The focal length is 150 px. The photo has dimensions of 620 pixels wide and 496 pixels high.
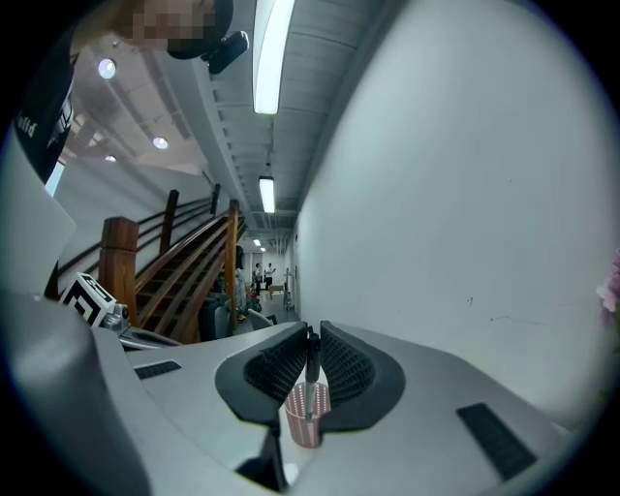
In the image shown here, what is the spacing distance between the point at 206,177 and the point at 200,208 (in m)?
1.109

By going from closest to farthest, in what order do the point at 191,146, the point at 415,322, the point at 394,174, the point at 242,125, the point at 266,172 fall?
the point at 415,322 < the point at 394,174 < the point at 242,125 < the point at 266,172 < the point at 191,146

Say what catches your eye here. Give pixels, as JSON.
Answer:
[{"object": "marker", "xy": [313, 356]}, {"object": "pen holder", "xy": [306, 416]}]

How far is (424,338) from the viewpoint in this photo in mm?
340

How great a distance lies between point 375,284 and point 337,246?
1.609ft

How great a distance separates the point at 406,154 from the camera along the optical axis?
0.417 m

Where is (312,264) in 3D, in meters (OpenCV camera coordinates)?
(0.013, 0.193, 1.850)

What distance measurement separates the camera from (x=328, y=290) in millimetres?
1226

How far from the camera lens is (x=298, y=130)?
4.671 ft

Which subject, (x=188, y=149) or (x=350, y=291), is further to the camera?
(x=188, y=149)

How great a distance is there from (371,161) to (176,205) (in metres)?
4.014

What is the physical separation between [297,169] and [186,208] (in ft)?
10.371

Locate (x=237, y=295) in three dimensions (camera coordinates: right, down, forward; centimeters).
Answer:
(-167.5, 105.3, 306.1)

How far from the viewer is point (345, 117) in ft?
2.804

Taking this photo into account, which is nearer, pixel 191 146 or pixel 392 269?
pixel 392 269

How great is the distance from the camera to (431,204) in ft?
1.146

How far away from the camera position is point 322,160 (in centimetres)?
146.0

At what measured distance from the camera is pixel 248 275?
3.965 metres
